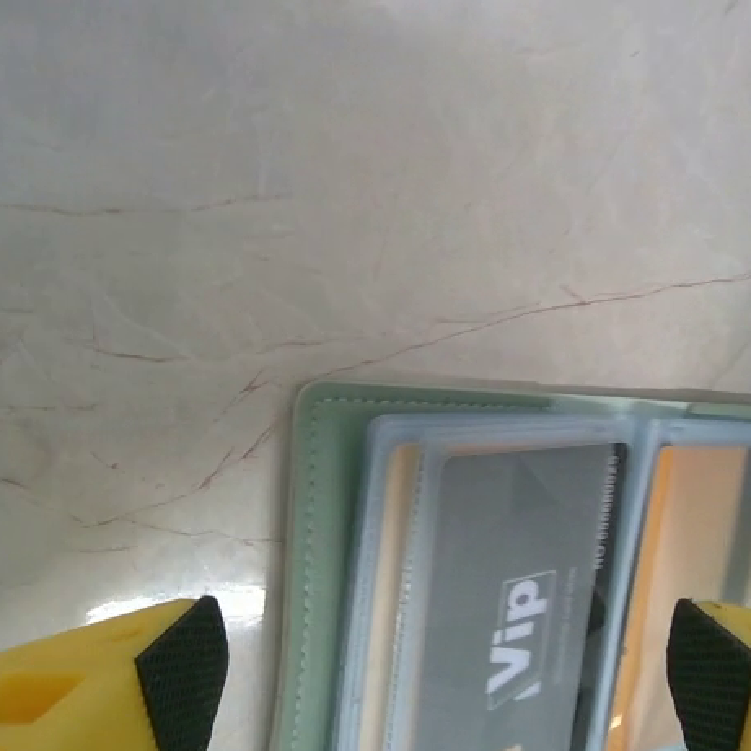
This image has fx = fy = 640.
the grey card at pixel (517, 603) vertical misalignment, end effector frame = Down: 32 millimeters.
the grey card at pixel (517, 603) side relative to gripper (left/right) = Right.
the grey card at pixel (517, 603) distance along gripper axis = 39 millimeters.
